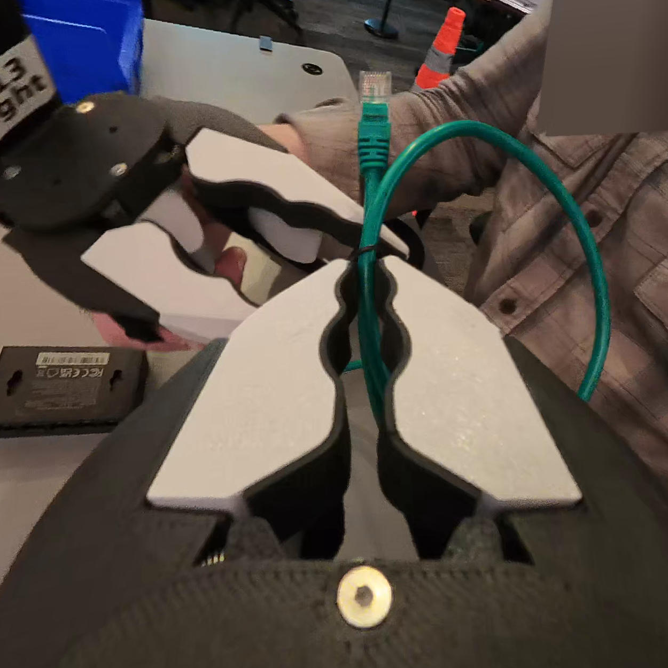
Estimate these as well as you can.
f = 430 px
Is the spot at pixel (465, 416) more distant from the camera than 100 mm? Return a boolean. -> false
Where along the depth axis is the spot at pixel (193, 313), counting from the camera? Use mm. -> roughly 149 mm
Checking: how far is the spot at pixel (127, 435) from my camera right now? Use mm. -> roughly 77 mm
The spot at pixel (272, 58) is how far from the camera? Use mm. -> roughly 651 mm
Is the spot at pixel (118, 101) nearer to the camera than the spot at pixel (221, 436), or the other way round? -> the spot at pixel (221, 436)
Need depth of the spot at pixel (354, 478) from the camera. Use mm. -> roughly 320 mm
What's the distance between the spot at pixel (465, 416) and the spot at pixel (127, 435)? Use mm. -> roughly 58 mm
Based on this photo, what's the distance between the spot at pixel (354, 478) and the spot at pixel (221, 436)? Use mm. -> roughly 261 mm
